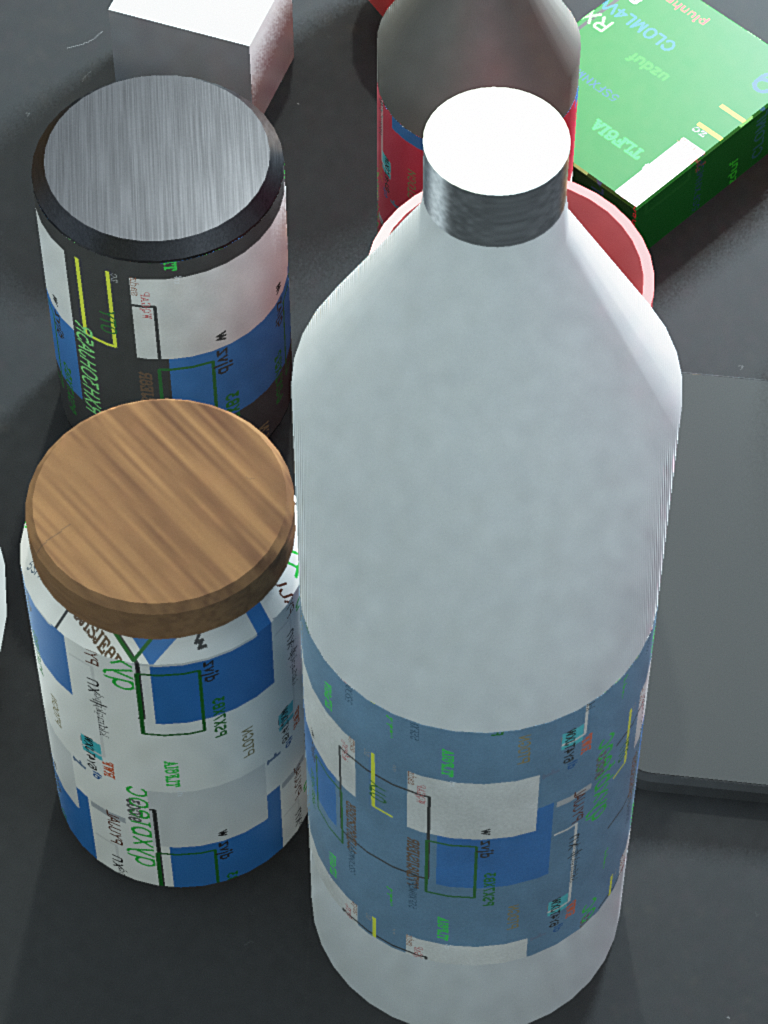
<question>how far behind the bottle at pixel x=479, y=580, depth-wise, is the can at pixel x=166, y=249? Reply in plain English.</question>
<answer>With the bottle at pixel x=479, y=580 set to zero depth, the can at pixel x=166, y=249 sits at 20.3 cm.</answer>
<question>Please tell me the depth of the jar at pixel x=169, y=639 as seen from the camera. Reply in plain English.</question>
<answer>From where the picture was taken, the jar at pixel x=169, y=639 is about 78.5 cm away.</answer>
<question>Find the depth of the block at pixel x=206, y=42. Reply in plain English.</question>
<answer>Measured from the camera, the block at pixel x=206, y=42 is 103.2 cm away.</answer>
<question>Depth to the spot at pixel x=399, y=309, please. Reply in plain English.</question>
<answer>In camera coordinates, the spot at pixel x=399, y=309 has a depth of 65.7 cm.</answer>
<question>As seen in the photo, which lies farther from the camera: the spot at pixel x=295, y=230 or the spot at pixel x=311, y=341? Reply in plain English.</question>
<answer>Out of the spot at pixel x=295, y=230 and the spot at pixel x=311, y=341, the one further from the camera is the spot at pixel x=295, y=230.</answer>
